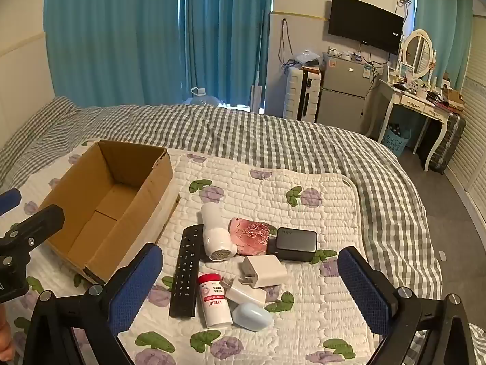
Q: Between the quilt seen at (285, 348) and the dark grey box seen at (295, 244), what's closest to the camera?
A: The quilt.
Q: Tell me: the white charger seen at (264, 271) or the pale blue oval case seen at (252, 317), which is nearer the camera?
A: The pale blue oval case.
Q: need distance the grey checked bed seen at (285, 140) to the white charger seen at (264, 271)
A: ~346 mm.
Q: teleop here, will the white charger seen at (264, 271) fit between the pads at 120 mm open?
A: Yes.
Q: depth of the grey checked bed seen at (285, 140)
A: ~523 mm.
